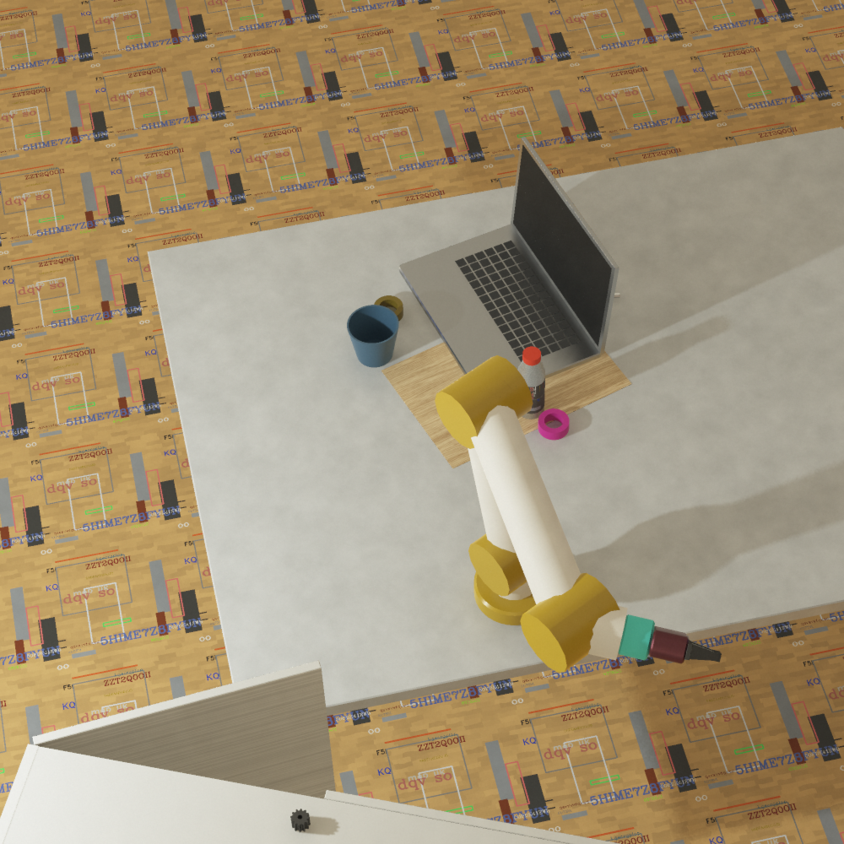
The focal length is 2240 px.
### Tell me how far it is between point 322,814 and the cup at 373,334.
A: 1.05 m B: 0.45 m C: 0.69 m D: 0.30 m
A

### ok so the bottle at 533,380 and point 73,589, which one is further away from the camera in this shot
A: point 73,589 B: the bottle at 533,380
A

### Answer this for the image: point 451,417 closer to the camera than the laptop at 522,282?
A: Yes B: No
A

